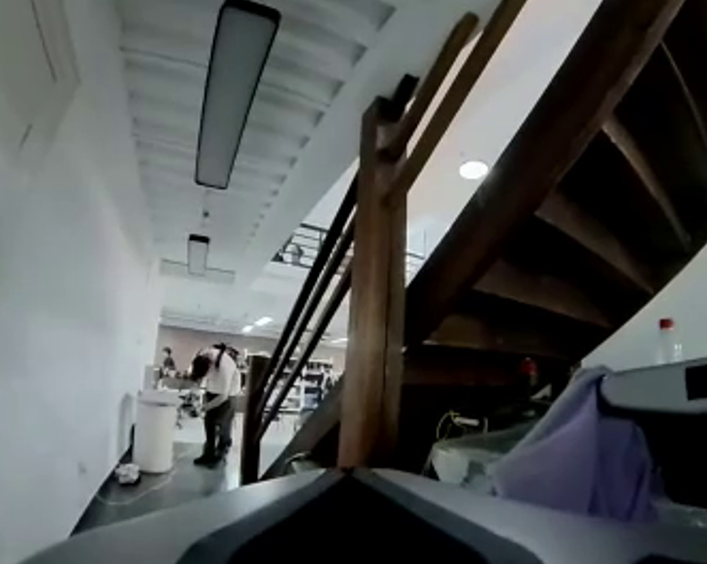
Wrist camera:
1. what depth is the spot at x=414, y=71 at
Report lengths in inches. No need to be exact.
Approximately 47 in.
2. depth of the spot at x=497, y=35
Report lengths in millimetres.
Approximately 811 mm.
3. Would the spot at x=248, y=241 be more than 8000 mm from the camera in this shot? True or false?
False.
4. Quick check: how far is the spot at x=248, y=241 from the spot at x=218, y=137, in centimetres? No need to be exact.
Approximately 211 cm.
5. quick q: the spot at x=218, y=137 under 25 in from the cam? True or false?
False.
